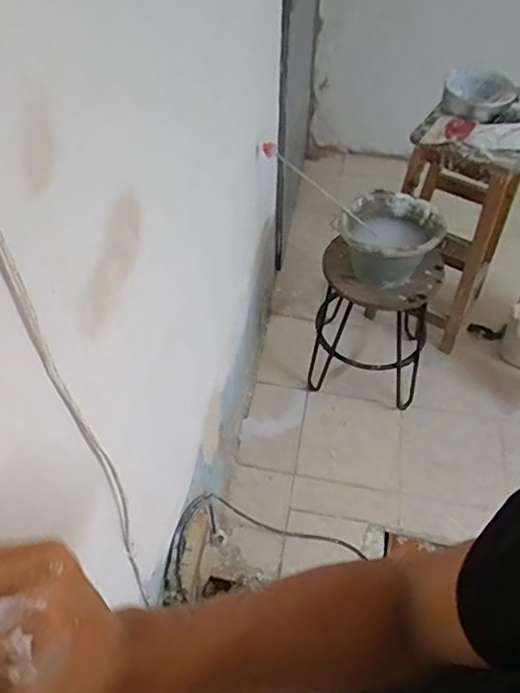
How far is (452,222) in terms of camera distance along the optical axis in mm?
1818

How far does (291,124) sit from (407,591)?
2123 millimetres

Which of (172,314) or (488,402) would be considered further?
(488,402)

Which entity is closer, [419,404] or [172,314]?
[172,314]

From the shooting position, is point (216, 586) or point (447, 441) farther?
point (447, 441)

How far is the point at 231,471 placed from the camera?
4.913 feet

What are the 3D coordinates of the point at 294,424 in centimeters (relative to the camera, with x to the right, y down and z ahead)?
(9.9, 22.3, 157.1)

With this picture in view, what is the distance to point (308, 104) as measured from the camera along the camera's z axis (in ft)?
6.858

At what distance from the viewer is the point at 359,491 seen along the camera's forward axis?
147.2cm

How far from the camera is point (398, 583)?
1.126 feet

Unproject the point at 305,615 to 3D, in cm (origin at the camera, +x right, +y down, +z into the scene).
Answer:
(2.7, 16.2, 32.9)

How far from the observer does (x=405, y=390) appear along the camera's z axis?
5.295 ft

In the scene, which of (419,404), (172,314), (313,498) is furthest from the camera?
(419,404)

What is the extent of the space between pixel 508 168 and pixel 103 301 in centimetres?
111.2

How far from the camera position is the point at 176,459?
102.1 centimetres

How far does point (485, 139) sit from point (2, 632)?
134.2 cm

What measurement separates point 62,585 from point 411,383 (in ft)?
4.846

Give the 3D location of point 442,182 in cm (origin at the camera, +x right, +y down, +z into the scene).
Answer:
(50.5, -45.4, 151.5)

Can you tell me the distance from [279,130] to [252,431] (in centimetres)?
81.8

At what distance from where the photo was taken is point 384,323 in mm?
1728

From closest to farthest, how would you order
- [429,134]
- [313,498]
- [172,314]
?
1. [172,314]
2. [429,134]
3. [313,498]

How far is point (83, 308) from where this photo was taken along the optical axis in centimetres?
53.9

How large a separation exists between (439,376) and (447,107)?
0.752m
